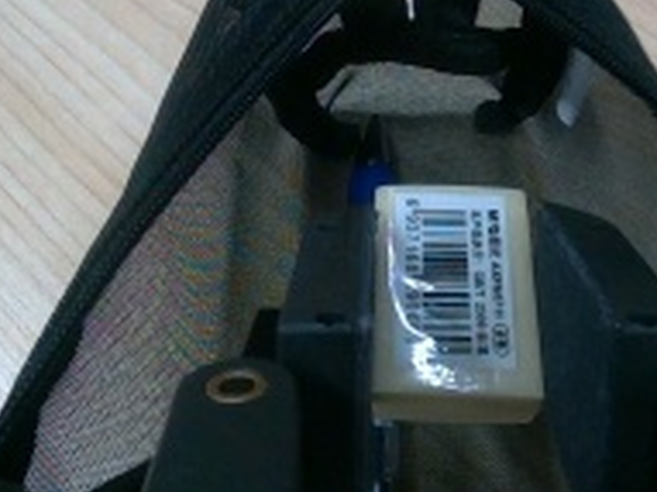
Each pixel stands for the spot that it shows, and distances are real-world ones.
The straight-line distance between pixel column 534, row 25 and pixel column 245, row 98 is 0.069 m.
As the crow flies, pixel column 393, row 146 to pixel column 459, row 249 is 0.084 m.
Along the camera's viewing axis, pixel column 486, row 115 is 0.181 m out.
